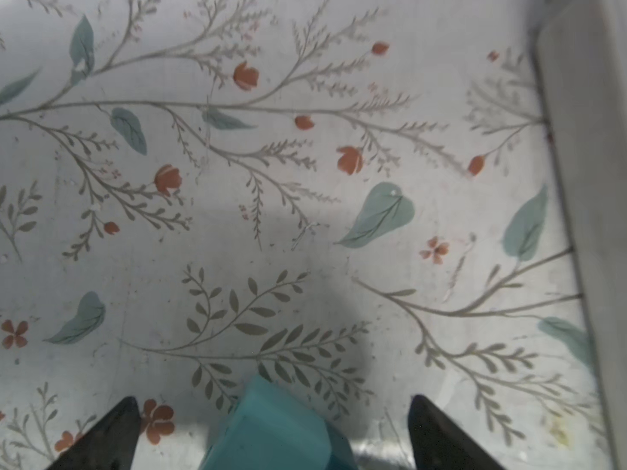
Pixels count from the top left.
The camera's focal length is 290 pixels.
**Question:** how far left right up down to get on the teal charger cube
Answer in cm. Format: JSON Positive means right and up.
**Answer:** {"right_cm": 0.3, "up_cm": -0.9}

